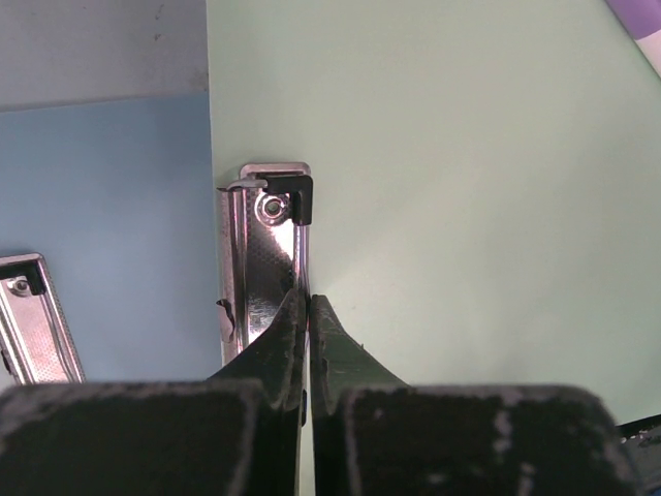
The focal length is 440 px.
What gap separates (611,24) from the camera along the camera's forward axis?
0.186 metres

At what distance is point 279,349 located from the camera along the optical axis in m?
0.094

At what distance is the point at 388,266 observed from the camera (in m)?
0.192

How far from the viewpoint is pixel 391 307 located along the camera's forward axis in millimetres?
200

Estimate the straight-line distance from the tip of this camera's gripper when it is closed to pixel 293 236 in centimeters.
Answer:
2.3

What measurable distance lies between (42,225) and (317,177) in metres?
0.123

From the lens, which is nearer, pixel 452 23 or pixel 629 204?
pixel 452 23

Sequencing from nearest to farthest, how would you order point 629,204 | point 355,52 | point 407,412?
point 407,412
point 355,52
point 629,204

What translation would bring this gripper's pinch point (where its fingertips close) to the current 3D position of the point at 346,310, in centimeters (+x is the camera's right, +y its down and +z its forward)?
(1.4, 0.9, 4.5)

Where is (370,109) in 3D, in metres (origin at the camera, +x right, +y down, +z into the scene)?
(0.015, -0.053, 0.169)

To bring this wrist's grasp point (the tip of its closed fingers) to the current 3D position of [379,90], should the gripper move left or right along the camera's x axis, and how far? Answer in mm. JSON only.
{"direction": "right", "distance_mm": 25}

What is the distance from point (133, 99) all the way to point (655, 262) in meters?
0.266

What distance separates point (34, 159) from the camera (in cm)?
17.9

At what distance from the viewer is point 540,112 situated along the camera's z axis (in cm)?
18.8

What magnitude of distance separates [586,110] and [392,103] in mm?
90

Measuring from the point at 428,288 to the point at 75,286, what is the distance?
0.529 feet

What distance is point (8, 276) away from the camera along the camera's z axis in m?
0.184

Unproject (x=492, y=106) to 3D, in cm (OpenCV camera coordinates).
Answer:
(6.5, -5.7, 18.2)

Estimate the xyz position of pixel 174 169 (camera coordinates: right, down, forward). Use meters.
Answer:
(-0.068, -0.034, 0.189)

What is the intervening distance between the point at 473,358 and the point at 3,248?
22.5 centimetres

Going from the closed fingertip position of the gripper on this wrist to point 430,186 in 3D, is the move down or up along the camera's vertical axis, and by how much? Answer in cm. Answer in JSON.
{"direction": "up", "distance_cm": 4.4}

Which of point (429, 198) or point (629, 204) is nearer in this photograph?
point (429, 198)

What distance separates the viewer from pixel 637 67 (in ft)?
0.640

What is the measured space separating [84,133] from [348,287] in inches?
5.01

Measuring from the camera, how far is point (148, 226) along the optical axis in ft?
0.642

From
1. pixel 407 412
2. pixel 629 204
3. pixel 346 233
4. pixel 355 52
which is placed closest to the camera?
pixel 407 412
